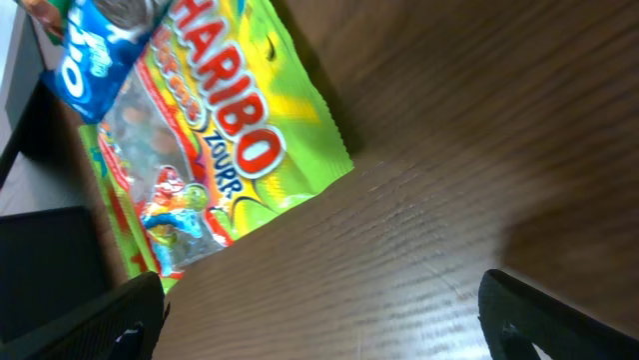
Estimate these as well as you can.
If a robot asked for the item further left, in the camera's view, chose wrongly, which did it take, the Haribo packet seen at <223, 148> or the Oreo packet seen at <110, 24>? the Haribo packet
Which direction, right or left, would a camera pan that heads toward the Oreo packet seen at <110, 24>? left
